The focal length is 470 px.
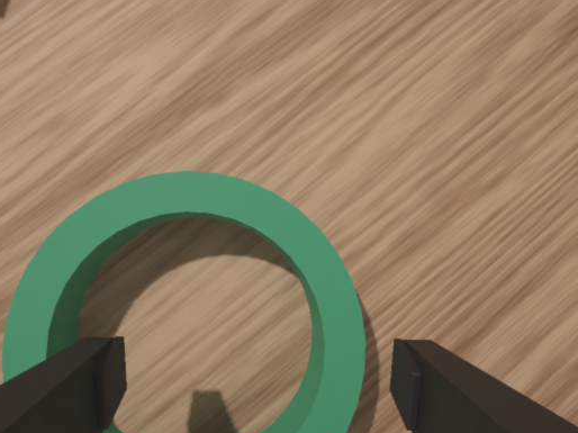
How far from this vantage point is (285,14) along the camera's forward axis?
0.541 feet

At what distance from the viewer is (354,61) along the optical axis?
0.545 ft

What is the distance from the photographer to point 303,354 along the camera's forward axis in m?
0.157

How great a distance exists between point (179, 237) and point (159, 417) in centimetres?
5.8

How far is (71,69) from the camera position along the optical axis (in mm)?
156

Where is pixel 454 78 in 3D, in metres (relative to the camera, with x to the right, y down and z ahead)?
(0.059, -0.049, 0.170)

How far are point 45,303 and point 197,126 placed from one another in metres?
0.072

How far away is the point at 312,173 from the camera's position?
0.162 metres

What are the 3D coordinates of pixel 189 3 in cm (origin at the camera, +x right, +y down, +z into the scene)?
(-3.4, -7.3, 16.2)

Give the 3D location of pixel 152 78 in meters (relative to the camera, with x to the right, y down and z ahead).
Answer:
(-0.046, -0.047, 0.159)

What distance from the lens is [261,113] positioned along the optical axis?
16.2 cm

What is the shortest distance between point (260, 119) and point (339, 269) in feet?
0.195

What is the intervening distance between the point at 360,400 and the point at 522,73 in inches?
5.03

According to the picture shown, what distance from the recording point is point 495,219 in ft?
0.549

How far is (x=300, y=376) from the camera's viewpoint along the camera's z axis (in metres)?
0.157

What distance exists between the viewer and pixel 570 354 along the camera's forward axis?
0.167 meters
